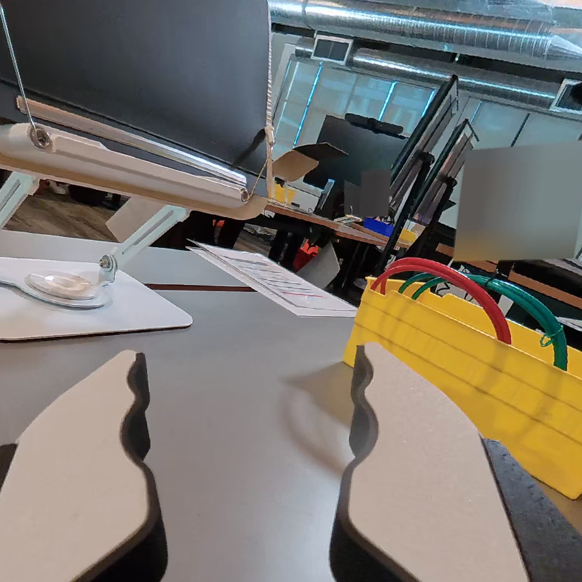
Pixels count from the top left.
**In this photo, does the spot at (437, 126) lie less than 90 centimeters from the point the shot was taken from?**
no

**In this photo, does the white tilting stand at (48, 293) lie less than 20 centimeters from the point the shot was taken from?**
no

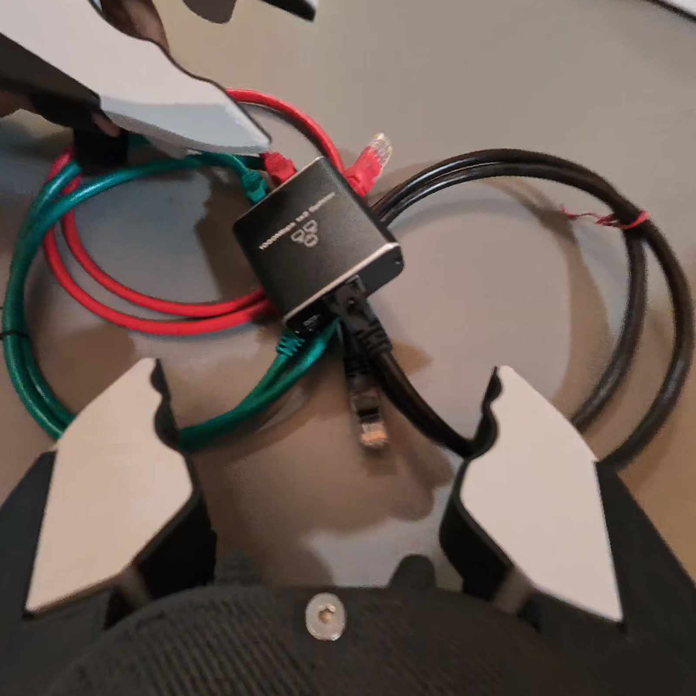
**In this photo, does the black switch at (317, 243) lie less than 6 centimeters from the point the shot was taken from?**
no

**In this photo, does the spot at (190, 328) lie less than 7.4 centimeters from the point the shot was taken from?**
no

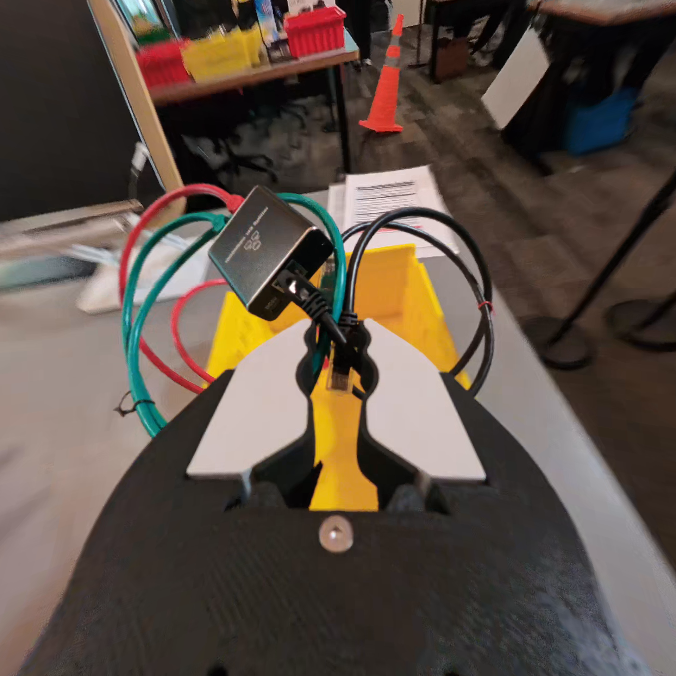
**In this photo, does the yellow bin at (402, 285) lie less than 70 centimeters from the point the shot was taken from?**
yes

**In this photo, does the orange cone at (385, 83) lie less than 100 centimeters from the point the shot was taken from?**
no

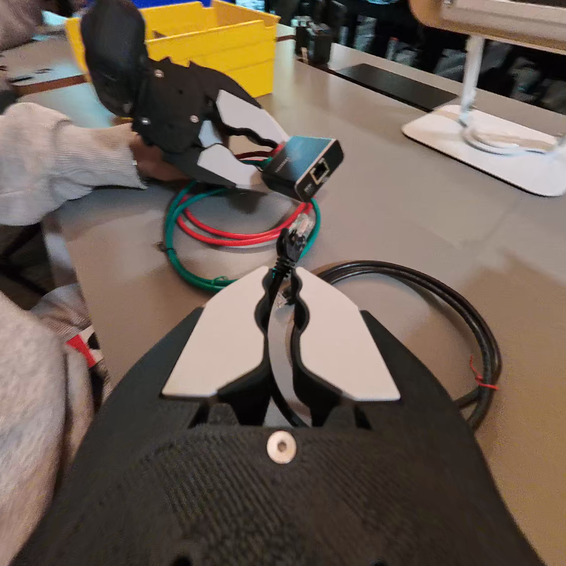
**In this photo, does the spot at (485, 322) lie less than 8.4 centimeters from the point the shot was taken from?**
no

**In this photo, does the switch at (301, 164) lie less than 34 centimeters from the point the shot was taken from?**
yes

